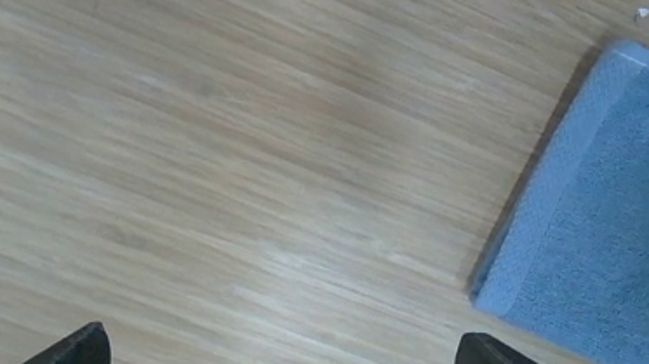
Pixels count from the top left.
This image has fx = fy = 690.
from the fingertips, is the blue towel at 620,262 under 10 centimetres away
True or false?
false
